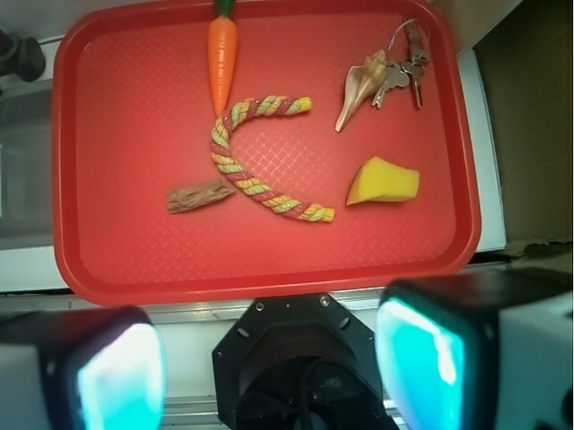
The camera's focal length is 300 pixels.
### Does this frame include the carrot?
Yes.

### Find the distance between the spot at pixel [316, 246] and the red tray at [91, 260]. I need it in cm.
About 21.3 cm.

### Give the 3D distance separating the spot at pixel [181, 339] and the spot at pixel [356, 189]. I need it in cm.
About 21.5 cm.

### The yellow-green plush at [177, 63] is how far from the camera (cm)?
Yellow-green plush not found.

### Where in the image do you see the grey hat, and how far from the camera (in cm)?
Grey hat not visible.

